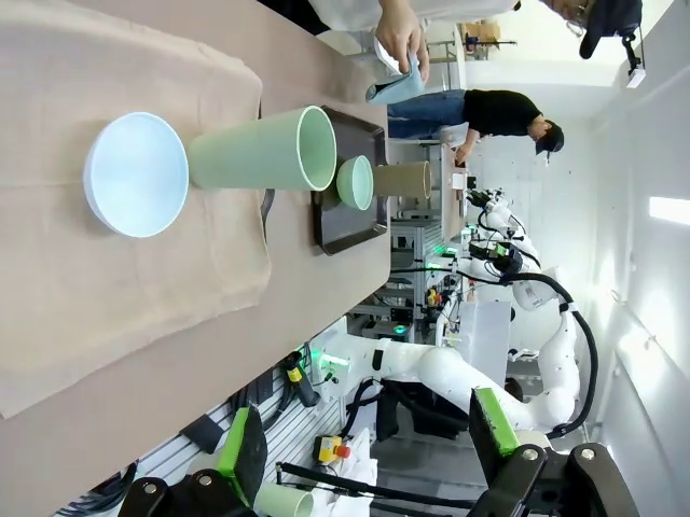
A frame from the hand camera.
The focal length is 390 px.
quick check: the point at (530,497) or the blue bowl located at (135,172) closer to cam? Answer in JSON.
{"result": "point at (530,497)"}

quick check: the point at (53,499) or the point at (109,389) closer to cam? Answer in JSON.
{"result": "point at (53,499)"}

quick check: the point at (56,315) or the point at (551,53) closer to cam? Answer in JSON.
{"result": "point at (56,315)"}

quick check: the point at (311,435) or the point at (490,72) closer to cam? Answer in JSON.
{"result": "point at (311,435)"}

